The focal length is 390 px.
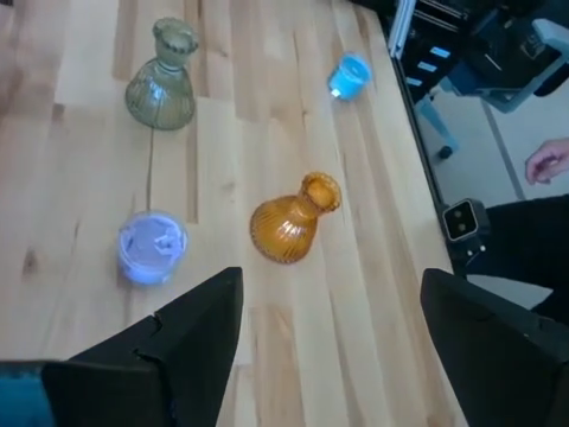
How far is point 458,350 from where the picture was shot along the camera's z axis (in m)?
0.085

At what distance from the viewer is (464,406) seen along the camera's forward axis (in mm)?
84

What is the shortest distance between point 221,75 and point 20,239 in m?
0.289

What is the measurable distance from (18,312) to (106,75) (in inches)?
9.95

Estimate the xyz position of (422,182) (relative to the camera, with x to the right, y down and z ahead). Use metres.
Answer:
(0.201, -0.046, 0.550)

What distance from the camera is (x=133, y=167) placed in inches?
14.90

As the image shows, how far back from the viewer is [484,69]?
127.0cm

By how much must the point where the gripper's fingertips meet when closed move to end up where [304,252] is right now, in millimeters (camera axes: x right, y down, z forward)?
(6, 19, 285)

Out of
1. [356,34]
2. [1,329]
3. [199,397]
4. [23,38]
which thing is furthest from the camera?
[356,34]

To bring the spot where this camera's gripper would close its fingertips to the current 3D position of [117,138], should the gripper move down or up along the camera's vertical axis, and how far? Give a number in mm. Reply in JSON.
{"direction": "up", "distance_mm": 95}

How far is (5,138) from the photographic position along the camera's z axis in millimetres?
343

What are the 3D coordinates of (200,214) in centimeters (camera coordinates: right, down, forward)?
(-8.3, 0.1, 38.6)

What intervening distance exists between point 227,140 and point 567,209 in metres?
0.672

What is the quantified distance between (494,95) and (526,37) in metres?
0.213

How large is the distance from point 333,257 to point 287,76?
0.267 metres

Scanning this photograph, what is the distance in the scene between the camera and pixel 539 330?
0.219 feet

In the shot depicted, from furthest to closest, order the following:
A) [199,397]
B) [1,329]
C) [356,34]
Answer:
1. [356,34]
2. [1,329]
3. [199,397]

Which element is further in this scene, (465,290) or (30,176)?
(30,176)

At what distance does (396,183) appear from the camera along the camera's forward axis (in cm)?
52.7

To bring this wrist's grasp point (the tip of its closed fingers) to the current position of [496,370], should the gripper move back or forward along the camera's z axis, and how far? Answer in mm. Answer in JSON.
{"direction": "back", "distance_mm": 37}

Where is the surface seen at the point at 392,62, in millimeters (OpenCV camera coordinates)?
(190, -264, 664)

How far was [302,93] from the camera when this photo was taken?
53.2cm

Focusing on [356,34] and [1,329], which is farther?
[356,34]

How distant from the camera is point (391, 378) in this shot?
0.390 m

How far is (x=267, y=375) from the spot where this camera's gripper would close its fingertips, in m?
0.265

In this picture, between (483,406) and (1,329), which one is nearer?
(483,406)

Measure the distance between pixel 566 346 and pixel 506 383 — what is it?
0.044 ft
